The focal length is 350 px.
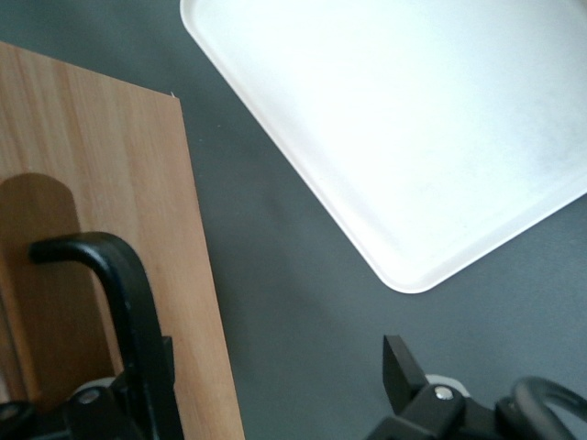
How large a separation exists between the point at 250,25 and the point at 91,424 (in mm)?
357

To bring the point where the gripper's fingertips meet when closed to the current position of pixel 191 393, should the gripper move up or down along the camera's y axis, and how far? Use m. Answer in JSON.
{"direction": "down", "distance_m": 0.038}

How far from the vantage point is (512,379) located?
34.7 centimetres

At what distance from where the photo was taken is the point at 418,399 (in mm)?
94

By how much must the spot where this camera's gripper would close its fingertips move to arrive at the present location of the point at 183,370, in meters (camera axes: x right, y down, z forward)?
(-0.050, 0.025, 0.028)

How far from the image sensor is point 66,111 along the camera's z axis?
14.0 centimetres

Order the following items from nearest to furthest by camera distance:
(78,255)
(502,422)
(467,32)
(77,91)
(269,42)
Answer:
(502,422), (78,255), (77,91), (467,32), (269,42)

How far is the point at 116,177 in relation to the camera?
16.0 cm

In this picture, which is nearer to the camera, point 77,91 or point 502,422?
point 502,422

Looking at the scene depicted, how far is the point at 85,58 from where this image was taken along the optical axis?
1.325 ft

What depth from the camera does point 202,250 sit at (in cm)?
21.8

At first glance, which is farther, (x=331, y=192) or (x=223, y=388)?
(x=331, y=192)

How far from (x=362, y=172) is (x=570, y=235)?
192 mm

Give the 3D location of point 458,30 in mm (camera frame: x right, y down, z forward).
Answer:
(139, -164, 303)

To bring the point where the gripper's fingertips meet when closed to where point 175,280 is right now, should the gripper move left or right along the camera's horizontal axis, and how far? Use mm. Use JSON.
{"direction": "left", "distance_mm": 56}

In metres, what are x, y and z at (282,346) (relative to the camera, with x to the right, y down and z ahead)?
(-0.018, 0.146, 0.406)

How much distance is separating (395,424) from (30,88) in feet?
0.525

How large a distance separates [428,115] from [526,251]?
15.4cm

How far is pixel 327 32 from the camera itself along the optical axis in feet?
1.082

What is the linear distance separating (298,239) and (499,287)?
20.1cm

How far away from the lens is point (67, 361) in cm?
12.3

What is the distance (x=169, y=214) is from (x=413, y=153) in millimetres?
233

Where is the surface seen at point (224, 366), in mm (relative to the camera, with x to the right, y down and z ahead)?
(-46, 92, 220)

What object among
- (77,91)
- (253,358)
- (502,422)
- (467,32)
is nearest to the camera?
(502,422)

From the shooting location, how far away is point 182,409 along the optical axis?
17.6 centimetres

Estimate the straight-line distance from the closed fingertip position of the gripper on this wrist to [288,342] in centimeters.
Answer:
26.3
